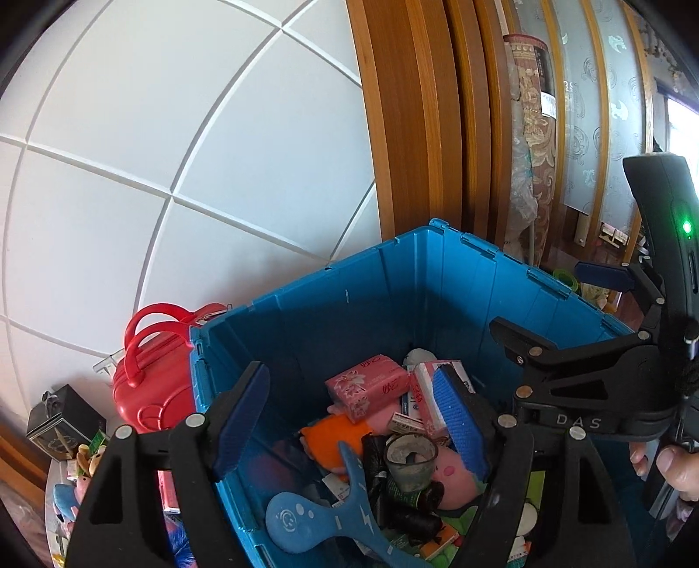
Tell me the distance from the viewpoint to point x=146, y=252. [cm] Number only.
42.0
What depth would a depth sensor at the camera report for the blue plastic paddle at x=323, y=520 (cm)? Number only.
16.7
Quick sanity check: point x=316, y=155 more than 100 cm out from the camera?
no
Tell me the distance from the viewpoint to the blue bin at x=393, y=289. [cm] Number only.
42.4
